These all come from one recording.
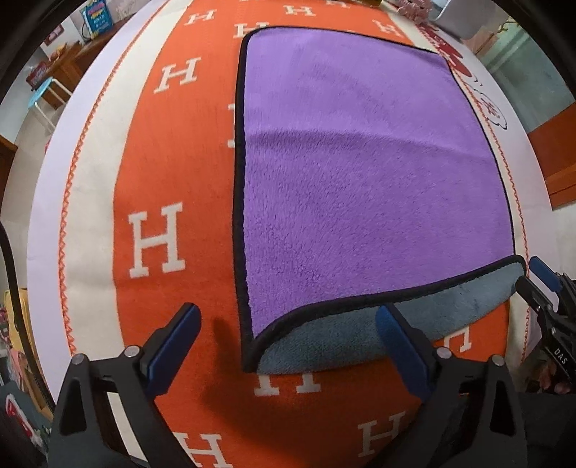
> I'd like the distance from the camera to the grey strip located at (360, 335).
11.9 centimeters
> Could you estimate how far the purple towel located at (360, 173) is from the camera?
14.7 centimeters
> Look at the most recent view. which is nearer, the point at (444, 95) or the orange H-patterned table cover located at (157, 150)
The orange H-patterned table cover located at (157, 150)
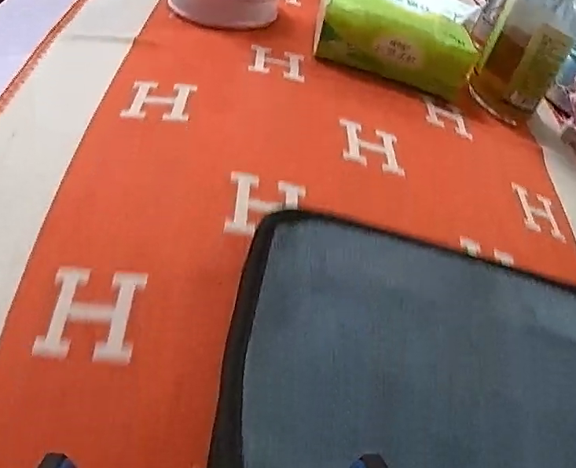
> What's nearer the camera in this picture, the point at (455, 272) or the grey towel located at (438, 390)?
The grey towel located at (438, 390)
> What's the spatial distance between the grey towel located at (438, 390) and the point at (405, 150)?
19.5 centimeters
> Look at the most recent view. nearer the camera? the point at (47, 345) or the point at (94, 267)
The point at (47, 345)
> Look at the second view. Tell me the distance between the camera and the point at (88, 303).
21.3 centimeters
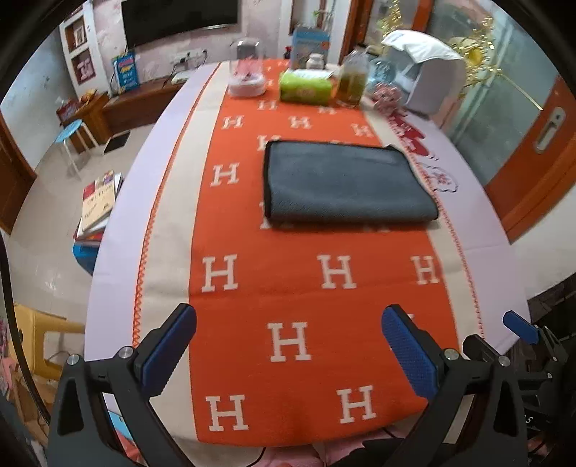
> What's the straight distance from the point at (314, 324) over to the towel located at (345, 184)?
22.9 centimeters
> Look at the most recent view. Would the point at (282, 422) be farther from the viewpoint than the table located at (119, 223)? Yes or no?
No
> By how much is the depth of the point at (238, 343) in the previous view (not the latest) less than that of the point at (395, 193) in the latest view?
15.0 centimeters
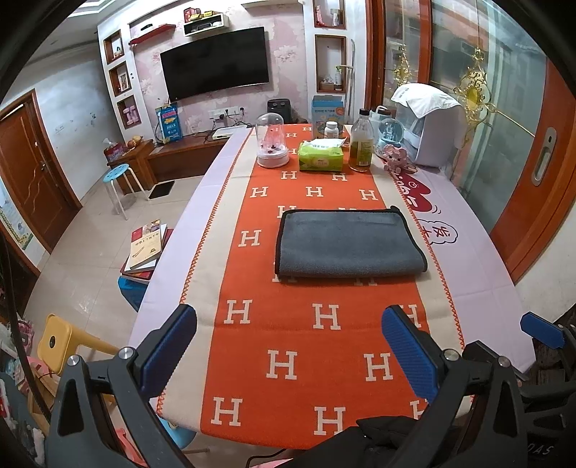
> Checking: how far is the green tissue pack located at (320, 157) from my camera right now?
62.6 centimeters
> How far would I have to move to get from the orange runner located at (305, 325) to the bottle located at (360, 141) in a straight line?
52.8 centimeters
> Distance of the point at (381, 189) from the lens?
59.1 centimeters
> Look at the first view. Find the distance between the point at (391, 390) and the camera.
13.0 centimeters
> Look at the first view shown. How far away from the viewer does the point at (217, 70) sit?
16.0 centimeters
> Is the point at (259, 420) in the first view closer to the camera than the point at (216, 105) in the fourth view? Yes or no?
Yes
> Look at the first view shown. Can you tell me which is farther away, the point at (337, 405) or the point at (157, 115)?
The point at (157, 115)
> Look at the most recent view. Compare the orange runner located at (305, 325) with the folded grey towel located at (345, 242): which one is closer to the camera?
The orange runner
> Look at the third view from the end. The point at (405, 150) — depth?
35.6 centimeters
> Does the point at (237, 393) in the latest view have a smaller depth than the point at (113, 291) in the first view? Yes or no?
No
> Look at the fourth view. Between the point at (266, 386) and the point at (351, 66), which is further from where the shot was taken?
The point at (351, 66)
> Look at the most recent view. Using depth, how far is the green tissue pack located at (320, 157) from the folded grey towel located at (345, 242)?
31.2 centimeters
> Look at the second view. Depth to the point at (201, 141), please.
30.6 centimeters
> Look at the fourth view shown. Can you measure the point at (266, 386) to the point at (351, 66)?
233.8 centimeters
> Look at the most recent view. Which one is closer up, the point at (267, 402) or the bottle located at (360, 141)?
The point at (267, 402)
